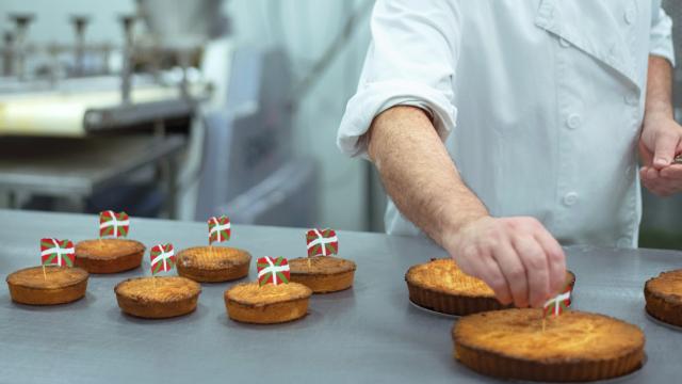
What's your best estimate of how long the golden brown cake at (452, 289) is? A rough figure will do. 0.2 m
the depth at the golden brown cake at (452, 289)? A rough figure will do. 1.6 m
